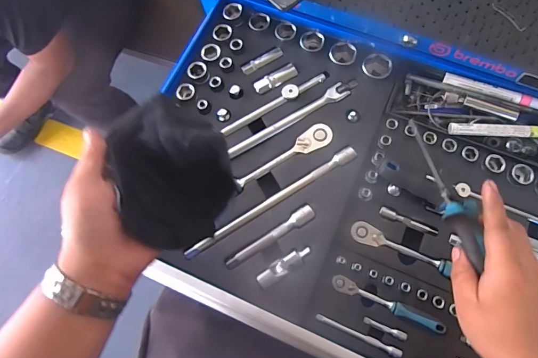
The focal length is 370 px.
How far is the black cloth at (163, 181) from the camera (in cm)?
35.6
